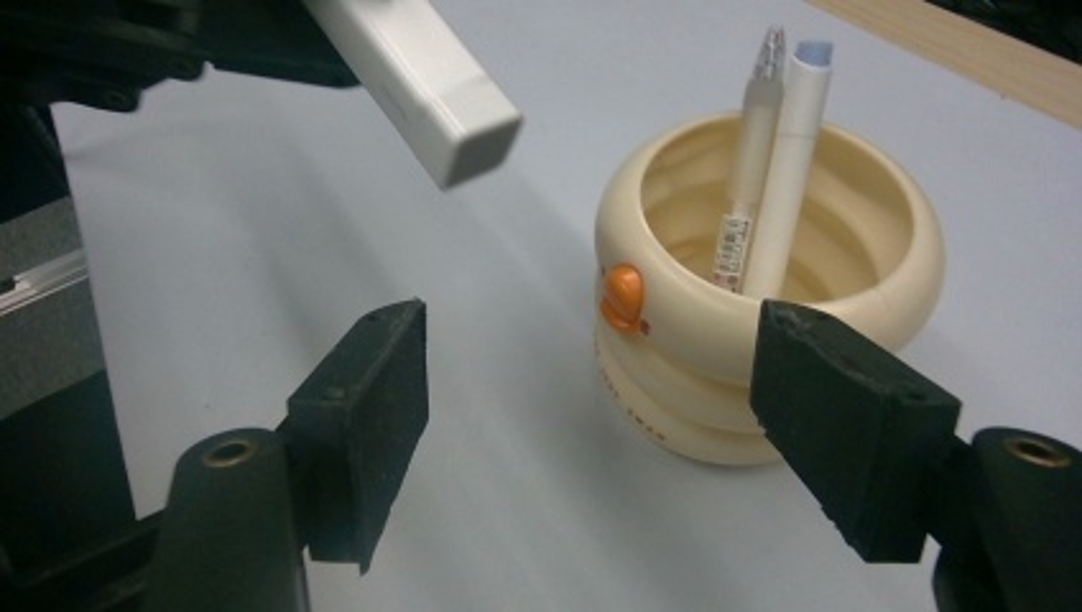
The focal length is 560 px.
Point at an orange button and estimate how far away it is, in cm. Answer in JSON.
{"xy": [621, 289], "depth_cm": 15.8}
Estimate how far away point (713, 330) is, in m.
0.146
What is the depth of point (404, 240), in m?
0.298
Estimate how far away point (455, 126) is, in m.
0.113
